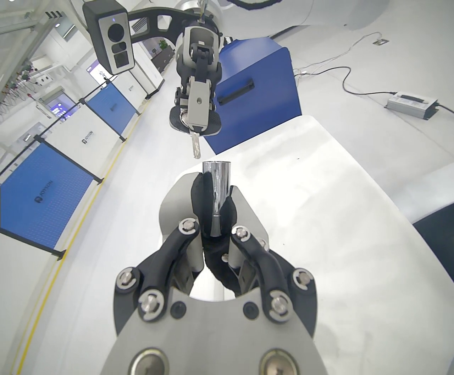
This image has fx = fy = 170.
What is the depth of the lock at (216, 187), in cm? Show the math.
Actual size ≈ 5.1 cm
Opposite edges: (216, 161), (216, 236)
Apparent size = 236 − 161 = 75 px
Distance = focal length × actual size / apparent size = 170 × 5.1 / 75 = 11.6 cm
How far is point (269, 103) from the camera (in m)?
0.64
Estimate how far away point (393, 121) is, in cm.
105.8
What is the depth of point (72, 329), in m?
1.38
